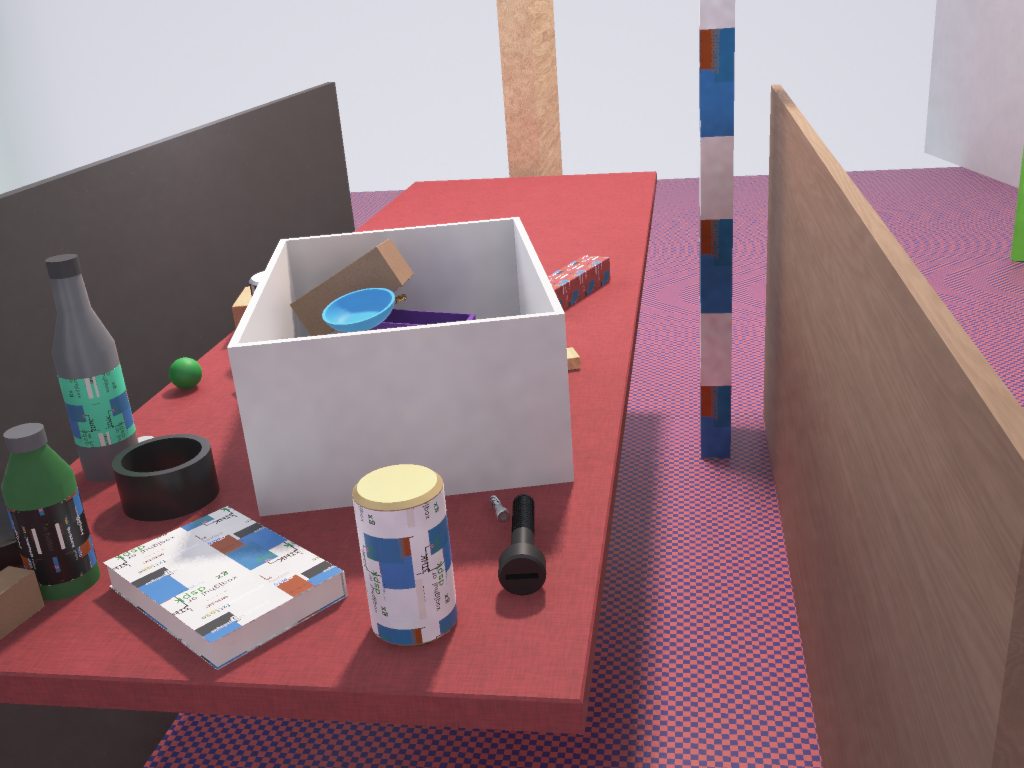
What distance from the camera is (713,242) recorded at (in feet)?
7.095

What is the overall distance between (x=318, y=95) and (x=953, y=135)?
159.65 inches

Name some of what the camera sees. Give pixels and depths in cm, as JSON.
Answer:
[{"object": "book", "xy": [225, 584], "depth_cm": 79.7}, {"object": "bolt", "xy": [499, 509], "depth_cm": 90.1}]

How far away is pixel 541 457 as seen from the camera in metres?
0.952

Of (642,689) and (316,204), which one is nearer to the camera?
(642,689)

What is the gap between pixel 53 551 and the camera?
82.3 cm

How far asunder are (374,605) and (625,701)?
3.202ft

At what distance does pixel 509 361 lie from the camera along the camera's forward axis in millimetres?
913

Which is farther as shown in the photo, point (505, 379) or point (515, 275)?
point (515, 275)

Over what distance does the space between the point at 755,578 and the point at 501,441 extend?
110.9cm

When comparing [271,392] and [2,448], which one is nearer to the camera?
[271,392]

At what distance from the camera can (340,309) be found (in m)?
1.107

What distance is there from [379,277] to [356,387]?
0.255 m

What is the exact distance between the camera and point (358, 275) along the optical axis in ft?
3.711

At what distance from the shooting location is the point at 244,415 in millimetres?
908

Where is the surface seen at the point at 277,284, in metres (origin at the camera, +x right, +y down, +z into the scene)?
(-0.267, -0.113, 1.144)

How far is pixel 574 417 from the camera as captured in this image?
1.103 metres

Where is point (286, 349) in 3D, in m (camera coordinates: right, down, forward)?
(-0.200, -0.031, 0.888)
